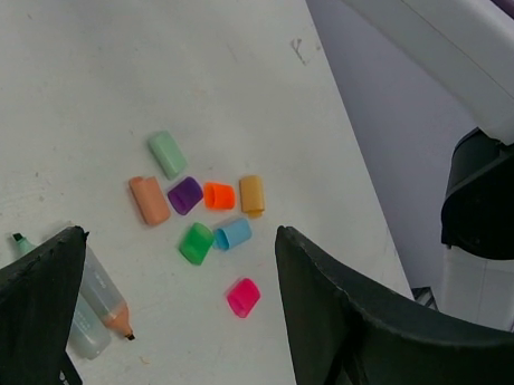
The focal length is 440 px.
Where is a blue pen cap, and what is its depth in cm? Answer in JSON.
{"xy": [234, 233], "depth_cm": 43.1}
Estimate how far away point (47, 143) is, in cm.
34.0
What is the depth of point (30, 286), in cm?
9.6
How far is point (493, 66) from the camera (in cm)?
26.6
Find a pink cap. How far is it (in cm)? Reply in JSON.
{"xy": [244, 295], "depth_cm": 42.4}
